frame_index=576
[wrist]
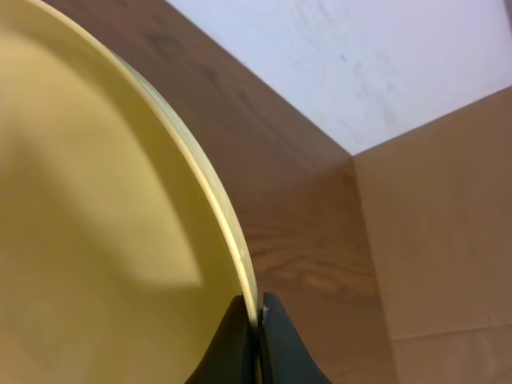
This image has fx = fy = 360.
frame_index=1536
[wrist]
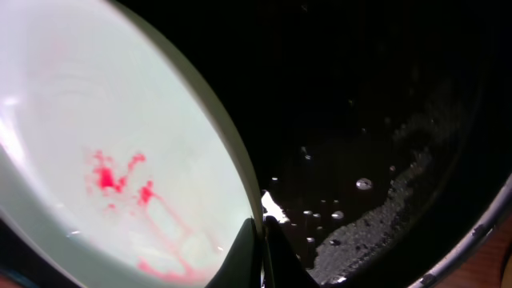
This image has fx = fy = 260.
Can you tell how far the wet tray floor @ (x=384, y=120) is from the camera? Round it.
About 0.12m
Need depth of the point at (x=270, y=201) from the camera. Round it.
About 0.15m
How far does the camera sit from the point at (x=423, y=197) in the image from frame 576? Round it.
About 0.69m
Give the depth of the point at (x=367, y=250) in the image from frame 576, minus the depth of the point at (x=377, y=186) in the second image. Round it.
0.61m
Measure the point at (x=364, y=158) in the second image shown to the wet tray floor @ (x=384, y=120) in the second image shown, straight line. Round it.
About 0.02m
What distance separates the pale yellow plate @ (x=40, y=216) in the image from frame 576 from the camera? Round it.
About 0.12m
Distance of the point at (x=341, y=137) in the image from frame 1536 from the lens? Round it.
About 0.13m
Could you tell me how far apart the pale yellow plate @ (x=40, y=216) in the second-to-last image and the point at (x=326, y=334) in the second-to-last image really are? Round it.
About 0.48m
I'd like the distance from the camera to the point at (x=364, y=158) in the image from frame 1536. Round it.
About 0.13m
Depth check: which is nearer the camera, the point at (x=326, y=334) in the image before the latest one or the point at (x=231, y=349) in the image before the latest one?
The point at (x=231, y=349) in the image before the latest one
